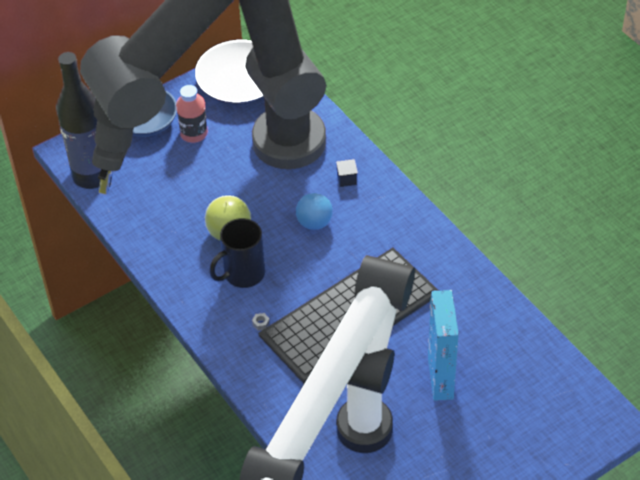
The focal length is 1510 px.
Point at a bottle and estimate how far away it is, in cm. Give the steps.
Location: (77, 124)
Edge pixels: (59, 122), (96, 119)
Apparent size = √((96 − 59)² + (122 − 119)²) = 37 px
Physical size ≈ 6.6 cm
Distance from the camera = focal length × physical size / apparent size = 1510 × 6.6 / 37 = 269.4 cm
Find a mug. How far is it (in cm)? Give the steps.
Location: (240, 254)
Edge pixels: (233, 285), (251, 220)
Apparent size = √((251 − 233)² + (285 − 220)²) = 67 px
Physical size ≈ 12.0 cm
Distance from the camera = focal length × physical size / apparent size = 1510 × 12.0 / 67 = 270.4 cm
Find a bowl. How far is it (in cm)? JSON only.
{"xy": [227, 73], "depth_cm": 300.4}
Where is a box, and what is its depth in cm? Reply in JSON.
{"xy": [442, 345], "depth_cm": 238.3}
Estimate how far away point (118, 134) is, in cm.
259.4
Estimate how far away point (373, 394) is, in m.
2.348
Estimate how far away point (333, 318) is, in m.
2.597
